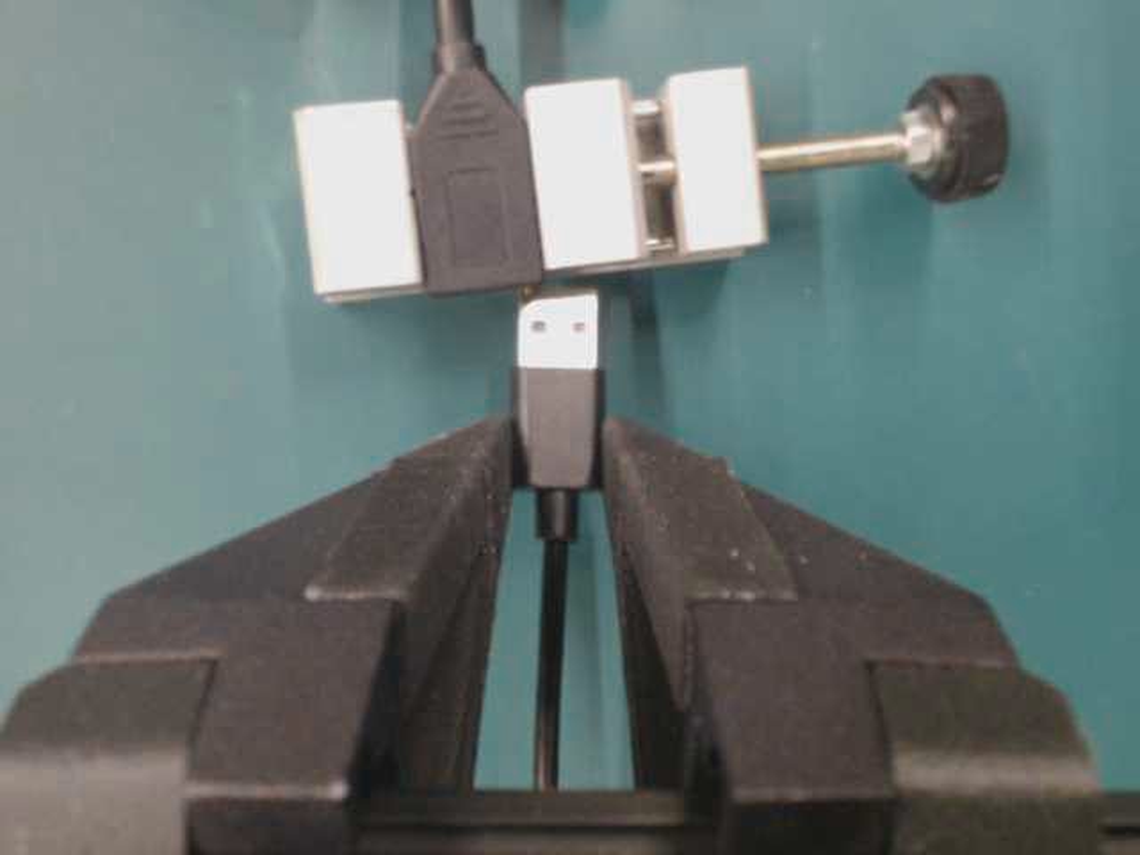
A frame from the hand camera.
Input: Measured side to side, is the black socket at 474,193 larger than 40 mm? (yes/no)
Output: no
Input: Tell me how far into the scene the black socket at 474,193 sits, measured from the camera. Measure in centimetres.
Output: Maybe 16.4 cm.
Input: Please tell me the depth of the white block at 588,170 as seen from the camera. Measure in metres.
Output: It's roughly 0.165 m from the lens.
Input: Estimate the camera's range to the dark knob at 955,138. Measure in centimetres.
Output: Around 17.3 cm.
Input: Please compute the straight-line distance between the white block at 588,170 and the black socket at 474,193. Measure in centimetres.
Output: About 1.7 cm, straight-line.
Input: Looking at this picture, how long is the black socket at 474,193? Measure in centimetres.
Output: 3.5 cm end to end.
